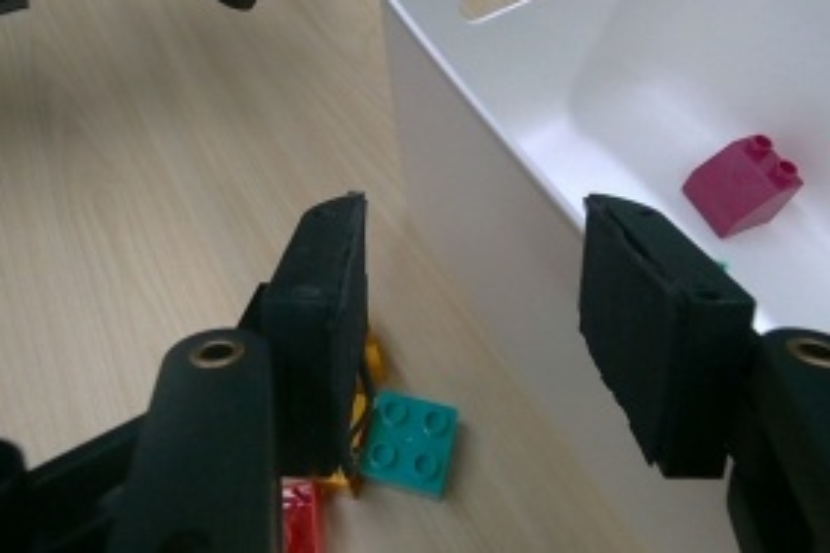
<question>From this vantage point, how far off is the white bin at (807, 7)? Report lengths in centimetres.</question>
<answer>26.0 centimetres.</answer>
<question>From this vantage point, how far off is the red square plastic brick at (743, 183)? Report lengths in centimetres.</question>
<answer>28.2 centimetres.</answer>
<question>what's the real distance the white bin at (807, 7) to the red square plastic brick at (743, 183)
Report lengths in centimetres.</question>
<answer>7.7 centimetres.</answer>
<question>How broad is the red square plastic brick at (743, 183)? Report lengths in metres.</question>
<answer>0.039 metres.</answer>
